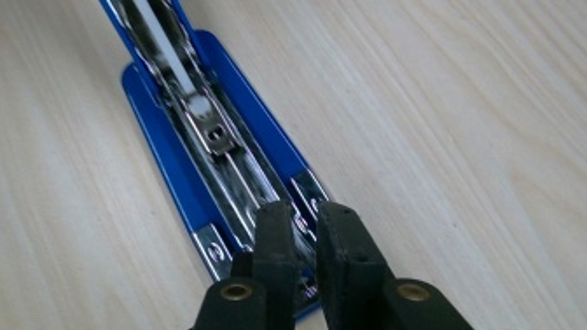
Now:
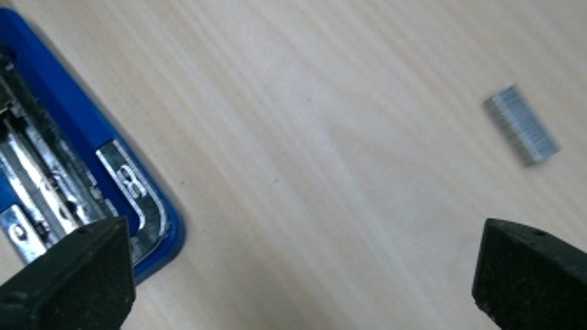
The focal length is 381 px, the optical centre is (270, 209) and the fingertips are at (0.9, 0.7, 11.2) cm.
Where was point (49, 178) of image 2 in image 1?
[250, 205]
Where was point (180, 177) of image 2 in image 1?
[358, 210]
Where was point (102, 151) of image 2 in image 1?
[296, 180]
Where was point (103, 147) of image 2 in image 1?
[299, 176]
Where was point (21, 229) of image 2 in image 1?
[217, 248]
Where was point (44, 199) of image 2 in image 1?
[243, 223]
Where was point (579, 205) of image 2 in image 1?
out of view
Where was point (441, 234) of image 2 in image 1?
out of view
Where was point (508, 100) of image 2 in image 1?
out of view
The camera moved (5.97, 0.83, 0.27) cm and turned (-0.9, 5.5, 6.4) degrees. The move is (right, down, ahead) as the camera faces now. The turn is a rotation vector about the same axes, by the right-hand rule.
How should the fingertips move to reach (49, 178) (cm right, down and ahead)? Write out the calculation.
Same point in image 1: (250, 205)
Lens distortion: small
Without the rotation = (250, 205) rotated by (0.9, -5.5, -6.4) degrees = (212, 203)
Shift in x = 212 - 49 = 163 px
Pixels from centre = 212 - 270 = -58 px
Depth = (focal length · move right - pixels from centre · move ahead) / shift = (381 · 5.97 - (-58) · 0.27) / 163 = (2274.57 - (-15.66)) / 163 = 2290.23 / 163 = 14.1 cm
Right of the camera = (x - centre x) · depth / focal length = (49 - 270) · 14.1 / 381 = -8.2 cm
Down from the camera = (y - centre y) · depth / focal length = (178 - 209) · 14.1 / 381 = -1.1 cm
From the fingertips = (right, down, depth) - fingertips = (-8.2, -1.1, 14.1) - (0.9, 0.7, 11.2) = (-9.1, -1.8, 2.9) cm
Between the fingers? no
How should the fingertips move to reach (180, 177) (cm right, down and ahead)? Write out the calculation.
Same point in image 1: (358, 210)
Lens distortion: small
Without the rotation = (358, 210) rotated by (0.9, -5.5, -6.4) degrees = (320, 196)
Shift in x = 320 - 180 = 140 px
Pixels from centre = 320 - 270 = 50 px
Depth = (focal length · move right - pixels from centre · move ahead) / shift = (381 · 5.97 - 50 · 0.27) / 140 = (2274.57 - 13.5) / 140 = 2261.07 / 140 = 16.2 cm
Right of the camera = (x - centre x) · depth / focal length = (180 - 270) · 16.2 / 381 = -3.8 cm
Down from the camera = (y - centre y) · depth / focal length = (177 - 209) · 16.2 / 381 = -1.4 cm
From the fingertips = (right, down, depth) - fingertips = (-3.8, -1.4, 16.2) - (0.9, 0.7, 11.2) = (-4.7, -2.1, 5.0) cm
Between the fingers? no
